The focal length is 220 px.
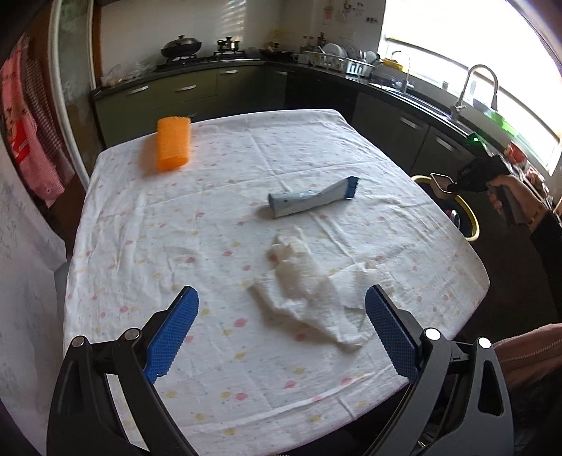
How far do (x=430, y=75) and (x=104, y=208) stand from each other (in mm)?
1666

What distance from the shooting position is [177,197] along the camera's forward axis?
0.882 feet

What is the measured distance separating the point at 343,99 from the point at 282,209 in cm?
98.9

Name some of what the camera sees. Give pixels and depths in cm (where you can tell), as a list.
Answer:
- tray (443, 183): 40.7 cm
- tap (466, 85)
- crumpled white tissue (309, 291): 18.2 cm
- squeezed blue-and-white tube (313, 200): 25.9 cm
- orange ridged block (173, 143): 30.9 cm
- table (141, 246): 21.2 cm

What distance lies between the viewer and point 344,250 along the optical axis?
0.234 metres

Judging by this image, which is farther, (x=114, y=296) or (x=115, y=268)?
(x=115, y=268)

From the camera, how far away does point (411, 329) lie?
0.220 feet

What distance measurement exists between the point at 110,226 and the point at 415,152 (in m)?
1.005

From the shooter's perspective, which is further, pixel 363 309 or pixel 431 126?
pixel 431 126

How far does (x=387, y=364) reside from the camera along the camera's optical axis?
15.0cm

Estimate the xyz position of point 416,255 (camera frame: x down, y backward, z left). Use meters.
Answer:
(0.031, -0.237, -0.177)

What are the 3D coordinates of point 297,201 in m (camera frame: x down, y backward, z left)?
(-0.035, -0.254, -0.022)

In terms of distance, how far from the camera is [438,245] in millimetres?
253

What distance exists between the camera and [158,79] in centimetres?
95.3

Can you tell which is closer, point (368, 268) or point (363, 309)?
point (363, 309)

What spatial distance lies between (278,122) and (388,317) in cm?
46.8

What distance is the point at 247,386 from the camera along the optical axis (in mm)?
136

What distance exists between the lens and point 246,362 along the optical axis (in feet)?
0.491
